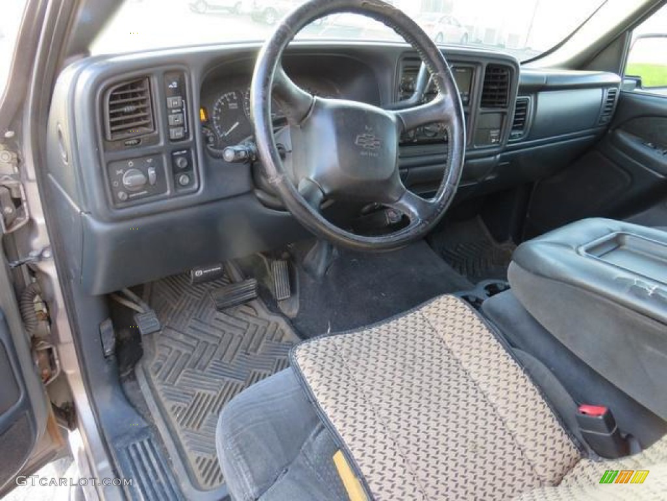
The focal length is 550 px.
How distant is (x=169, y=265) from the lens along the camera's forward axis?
57.7 inches

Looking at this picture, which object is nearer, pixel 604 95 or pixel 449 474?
pixel 449 474

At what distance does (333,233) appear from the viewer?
1115 millimetres

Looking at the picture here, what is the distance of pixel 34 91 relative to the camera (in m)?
1.21

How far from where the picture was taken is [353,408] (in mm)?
943

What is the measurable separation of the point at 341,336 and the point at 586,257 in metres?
0.53

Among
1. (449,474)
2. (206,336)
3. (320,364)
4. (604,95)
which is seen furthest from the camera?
(604,95)

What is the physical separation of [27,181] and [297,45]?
73 centimetres

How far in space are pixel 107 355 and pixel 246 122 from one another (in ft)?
2.49

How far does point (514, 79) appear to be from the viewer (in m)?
1.91

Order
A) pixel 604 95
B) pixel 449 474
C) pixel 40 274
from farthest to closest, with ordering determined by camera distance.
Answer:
pixel 604 95 → pixel 40 274 → pixel 449 474

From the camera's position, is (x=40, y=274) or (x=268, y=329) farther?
(x=268, y=329)

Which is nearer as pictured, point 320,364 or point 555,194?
point 320,364

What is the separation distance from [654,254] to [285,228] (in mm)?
939

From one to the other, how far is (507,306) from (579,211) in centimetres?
151

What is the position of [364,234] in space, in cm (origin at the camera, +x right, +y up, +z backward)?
(12, 6, -207)

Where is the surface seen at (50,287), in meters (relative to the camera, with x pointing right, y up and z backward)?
(-0.75, -0.10, -1.47)

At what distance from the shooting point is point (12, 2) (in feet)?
3.72

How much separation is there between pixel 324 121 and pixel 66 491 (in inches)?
49.0

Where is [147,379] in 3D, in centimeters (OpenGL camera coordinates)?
(-55, -38, -164)

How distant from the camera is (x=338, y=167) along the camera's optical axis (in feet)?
3.91

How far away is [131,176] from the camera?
1203mm

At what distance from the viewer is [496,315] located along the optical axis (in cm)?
124
